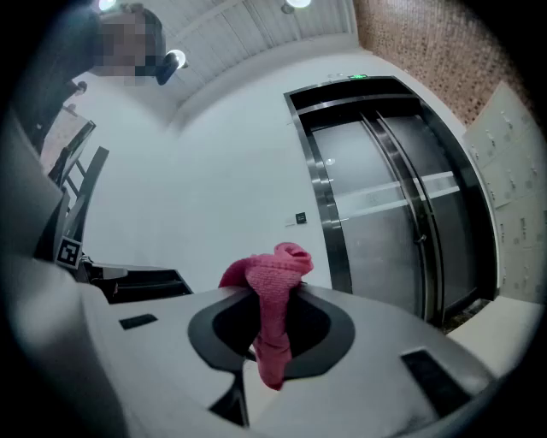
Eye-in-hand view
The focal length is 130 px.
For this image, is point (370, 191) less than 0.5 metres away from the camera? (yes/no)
No
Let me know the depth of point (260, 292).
Point (260, 292) sits about 79 millimetres away.
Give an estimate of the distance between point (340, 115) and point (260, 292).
Around 1944 millimetres.
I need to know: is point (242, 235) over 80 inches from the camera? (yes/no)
No
